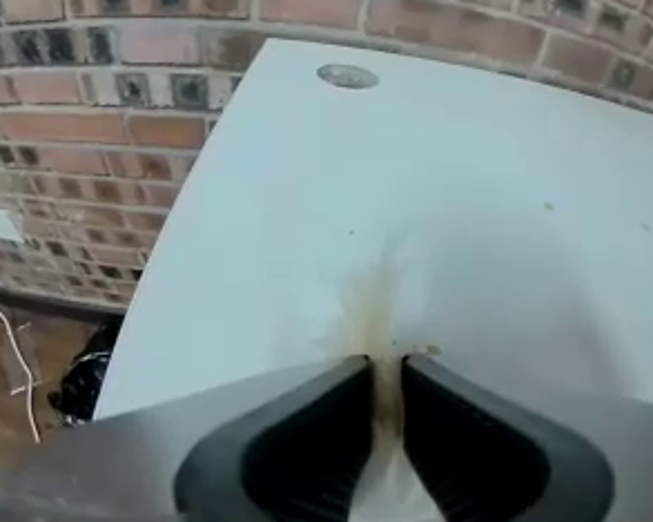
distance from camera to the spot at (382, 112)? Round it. 10 in
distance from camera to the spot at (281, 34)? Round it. 13 in
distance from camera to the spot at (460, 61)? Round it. 14 in
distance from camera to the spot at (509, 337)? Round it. 5 in
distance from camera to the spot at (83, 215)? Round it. 23 in
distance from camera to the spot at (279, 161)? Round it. 8 in
